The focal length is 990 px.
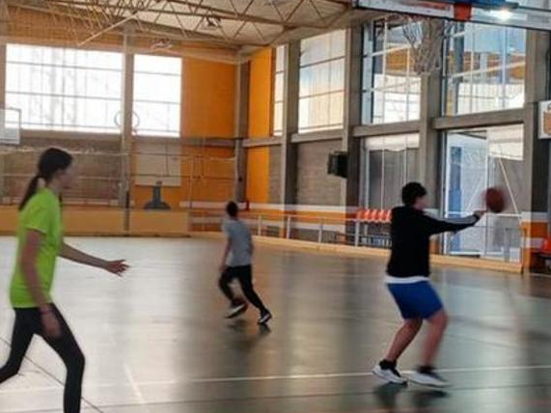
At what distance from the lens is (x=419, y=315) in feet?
27.7

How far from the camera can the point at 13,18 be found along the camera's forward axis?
40609 millimetres

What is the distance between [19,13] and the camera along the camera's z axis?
4073 centimetres

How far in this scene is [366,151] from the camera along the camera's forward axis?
36009mm

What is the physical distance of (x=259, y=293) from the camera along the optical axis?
1710 centimetres

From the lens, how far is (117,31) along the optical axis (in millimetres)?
41379

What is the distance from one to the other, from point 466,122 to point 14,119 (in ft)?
64.0

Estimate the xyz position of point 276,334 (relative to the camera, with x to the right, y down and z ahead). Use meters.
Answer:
(0.01, 1.52, 11.76)

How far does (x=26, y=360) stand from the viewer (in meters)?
9.28

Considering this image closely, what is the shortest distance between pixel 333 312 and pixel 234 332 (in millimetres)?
2873

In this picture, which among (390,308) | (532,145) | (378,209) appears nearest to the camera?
(390,308)

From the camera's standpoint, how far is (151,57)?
43.2 m

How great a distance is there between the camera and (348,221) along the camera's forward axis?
3579cm

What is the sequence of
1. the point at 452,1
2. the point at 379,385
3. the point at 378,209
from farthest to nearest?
the point at 378,209
the point at 452,1
the point at 379,385

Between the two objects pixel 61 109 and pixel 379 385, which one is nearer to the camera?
pixel 379 385

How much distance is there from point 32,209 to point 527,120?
2294 centimetres

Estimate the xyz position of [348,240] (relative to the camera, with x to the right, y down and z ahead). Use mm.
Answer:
(2655, 1238, 35737)

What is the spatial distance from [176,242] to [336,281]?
56.4 feet

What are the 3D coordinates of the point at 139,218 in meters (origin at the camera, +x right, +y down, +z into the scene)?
(-5.73, 0.51, 41.70)

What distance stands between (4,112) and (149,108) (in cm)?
700

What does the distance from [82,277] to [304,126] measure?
2176cm

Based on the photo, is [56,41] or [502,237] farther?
[56,41]

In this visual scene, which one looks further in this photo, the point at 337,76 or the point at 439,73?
the point at 337,76
